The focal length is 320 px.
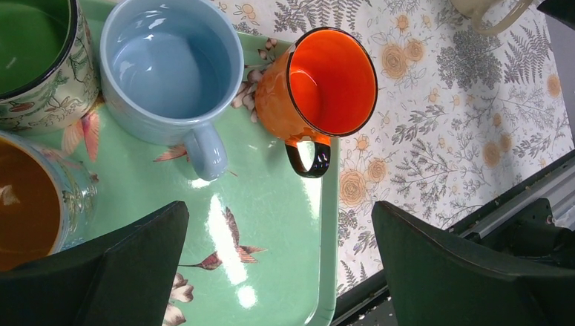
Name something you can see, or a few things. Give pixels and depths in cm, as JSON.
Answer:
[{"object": "glossy orange mug", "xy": [326, 82], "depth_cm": 32.7}, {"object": "sky blue mug", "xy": [171, 64], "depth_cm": 28.1}, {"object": "mint green tray", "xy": [267, 279], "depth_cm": 31.8}]

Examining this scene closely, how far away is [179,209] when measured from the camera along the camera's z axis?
13.5 centimetres

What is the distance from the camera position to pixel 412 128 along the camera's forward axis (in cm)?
41.2

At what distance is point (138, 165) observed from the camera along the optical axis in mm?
272

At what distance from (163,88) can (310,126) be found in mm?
136

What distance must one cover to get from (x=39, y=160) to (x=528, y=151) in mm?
632

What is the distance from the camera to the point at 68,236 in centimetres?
15.7

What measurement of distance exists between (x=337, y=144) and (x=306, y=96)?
0.206ft

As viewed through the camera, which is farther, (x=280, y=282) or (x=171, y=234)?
(x=280, y=282)

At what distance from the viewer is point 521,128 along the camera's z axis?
51.3cm

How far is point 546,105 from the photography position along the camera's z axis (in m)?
0.545

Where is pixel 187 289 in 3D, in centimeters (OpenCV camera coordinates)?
(-9.0, 11.4, 28.5)

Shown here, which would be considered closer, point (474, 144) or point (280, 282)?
point (280, 282)

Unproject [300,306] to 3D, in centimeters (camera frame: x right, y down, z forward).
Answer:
(1.3, 15.0, 33.3)

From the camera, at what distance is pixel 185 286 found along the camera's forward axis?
28.5 centimetres

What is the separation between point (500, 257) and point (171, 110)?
0.264 meters

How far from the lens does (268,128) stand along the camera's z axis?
0.314 meters

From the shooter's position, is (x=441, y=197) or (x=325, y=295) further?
(x=441, y=197)
